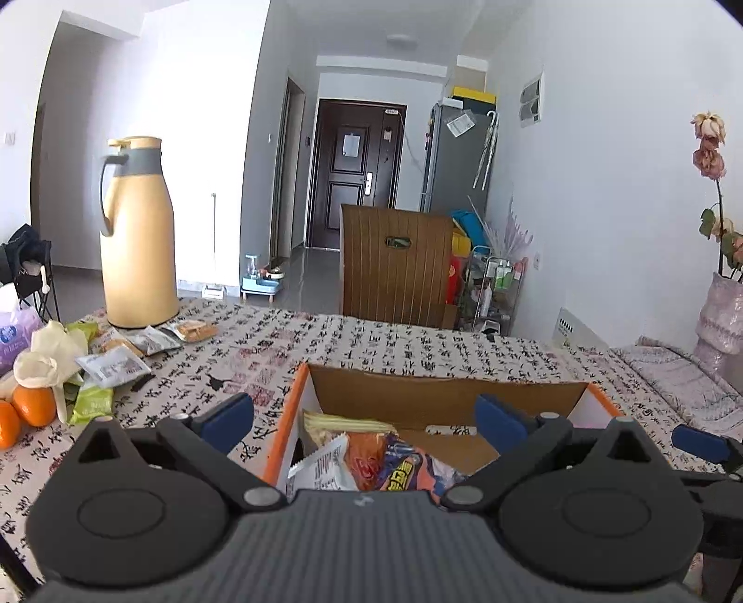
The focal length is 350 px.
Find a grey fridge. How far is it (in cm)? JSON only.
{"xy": [458, 158], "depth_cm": 270.3}
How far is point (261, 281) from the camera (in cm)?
272.4
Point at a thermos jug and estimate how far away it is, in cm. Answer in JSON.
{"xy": [137, 237], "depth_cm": 44.5}
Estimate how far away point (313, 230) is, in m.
4.646
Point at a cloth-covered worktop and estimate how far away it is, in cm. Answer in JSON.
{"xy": [418, 343], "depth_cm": 56.5}
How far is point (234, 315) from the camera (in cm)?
58.7
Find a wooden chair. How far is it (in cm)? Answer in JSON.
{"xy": [395, 267], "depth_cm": 113.3}
